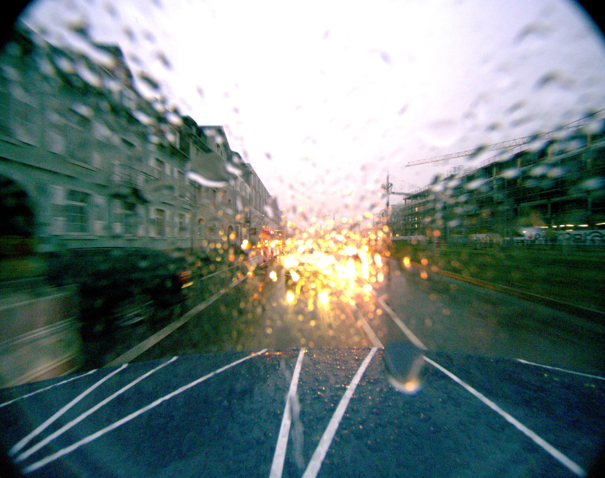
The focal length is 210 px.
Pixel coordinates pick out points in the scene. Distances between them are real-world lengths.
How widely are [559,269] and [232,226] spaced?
32421 mm

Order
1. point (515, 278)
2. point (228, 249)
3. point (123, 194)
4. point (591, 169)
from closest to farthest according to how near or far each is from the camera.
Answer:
point (515, 278), point (123, 194), point (228, 249), point (591, 169)

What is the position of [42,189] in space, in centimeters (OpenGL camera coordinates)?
(-1003, 199, -815)

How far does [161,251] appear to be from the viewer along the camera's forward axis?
15.1m

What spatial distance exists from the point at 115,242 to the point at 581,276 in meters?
23.8

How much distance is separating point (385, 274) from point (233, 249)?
2615 centimetres

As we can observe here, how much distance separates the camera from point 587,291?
6822 mm

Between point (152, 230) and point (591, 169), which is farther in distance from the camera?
point (591, 169)

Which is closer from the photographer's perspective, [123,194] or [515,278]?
[515,278]

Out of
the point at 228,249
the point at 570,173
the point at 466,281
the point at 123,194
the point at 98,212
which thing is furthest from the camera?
the point at 570,173

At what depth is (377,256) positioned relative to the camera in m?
20.3

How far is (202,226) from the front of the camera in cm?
2199

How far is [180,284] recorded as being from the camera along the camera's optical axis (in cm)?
465

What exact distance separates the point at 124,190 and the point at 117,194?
359mm

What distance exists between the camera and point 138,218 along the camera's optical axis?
12.9 m

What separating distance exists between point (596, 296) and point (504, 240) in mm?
51289

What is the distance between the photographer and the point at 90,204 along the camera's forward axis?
10072 mm

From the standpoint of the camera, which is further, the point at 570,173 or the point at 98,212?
the point at 570,173

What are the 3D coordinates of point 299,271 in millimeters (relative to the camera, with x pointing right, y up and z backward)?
(-158, -1115, -8003)

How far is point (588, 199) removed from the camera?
3288 centimetres

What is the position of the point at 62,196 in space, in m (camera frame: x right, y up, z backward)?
(-9.99, 1.86, -8.81)

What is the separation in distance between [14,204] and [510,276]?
777 inches

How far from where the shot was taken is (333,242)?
197ft
